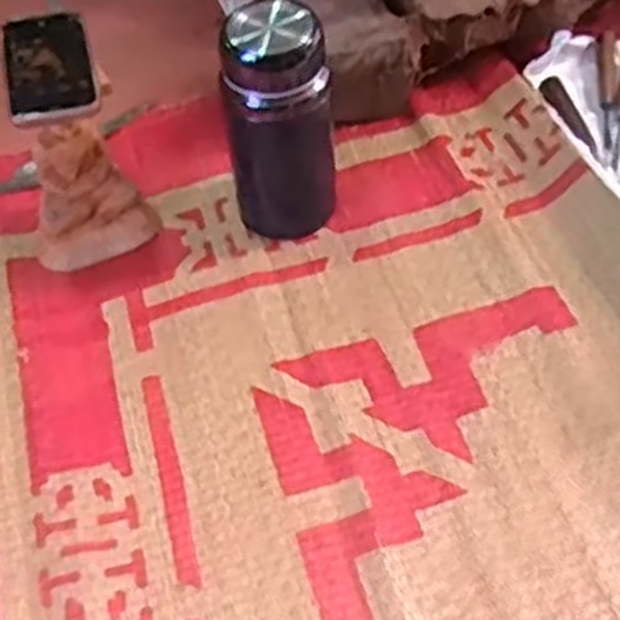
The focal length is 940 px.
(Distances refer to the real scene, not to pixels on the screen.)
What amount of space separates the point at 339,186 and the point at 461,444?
30.0 cm

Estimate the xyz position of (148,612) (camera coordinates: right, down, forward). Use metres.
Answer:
(-0.119, 0.222, 0.681)

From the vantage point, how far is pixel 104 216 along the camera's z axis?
893mm

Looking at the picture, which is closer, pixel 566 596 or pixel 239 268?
pixel 566 596

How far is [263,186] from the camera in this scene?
87.1 centimetres

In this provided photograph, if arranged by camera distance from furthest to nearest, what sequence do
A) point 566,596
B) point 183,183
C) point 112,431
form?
1. point 183,183
2. point 112,431
3. point 566,596

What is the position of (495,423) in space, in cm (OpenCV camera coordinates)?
(15.0, 9.2, 76.8)

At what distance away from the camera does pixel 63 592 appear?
68.8 cm

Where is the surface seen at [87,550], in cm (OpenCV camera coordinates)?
(-17.0, 18.4, 70.7)

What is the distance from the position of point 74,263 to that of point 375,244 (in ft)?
0.949

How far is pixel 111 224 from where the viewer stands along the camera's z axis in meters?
0.898

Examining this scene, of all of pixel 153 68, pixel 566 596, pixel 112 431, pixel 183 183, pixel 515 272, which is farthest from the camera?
pixel 153 68

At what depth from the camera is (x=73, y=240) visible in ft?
2.920

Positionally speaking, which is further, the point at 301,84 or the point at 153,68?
the point at 153,68

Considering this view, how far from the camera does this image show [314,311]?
0.845 m

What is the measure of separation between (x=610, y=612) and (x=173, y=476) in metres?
0.342

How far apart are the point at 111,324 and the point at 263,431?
0.184 m

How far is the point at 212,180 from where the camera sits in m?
0.952

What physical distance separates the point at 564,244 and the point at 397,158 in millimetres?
187

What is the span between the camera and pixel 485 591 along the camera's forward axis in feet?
2.229

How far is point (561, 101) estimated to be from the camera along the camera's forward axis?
0.978 m

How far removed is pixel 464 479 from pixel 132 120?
53.7 cm

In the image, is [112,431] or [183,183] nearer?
[112,431]
